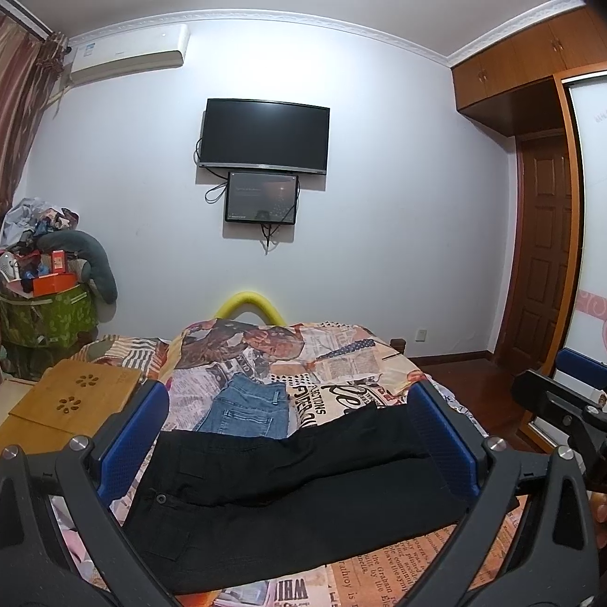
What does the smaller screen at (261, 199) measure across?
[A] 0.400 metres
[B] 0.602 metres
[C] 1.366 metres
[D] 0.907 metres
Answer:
A
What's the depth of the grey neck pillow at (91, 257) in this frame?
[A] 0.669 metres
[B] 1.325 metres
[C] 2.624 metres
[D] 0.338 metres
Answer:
B
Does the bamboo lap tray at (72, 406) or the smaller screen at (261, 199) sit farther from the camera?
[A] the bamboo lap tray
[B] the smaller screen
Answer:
B
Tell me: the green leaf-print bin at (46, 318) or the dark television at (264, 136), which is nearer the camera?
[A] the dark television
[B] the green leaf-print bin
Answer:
B
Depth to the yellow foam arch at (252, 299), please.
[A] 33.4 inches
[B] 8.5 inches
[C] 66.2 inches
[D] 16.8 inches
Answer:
C
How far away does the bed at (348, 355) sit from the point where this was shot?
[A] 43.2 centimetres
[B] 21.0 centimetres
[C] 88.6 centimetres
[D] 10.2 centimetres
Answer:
C
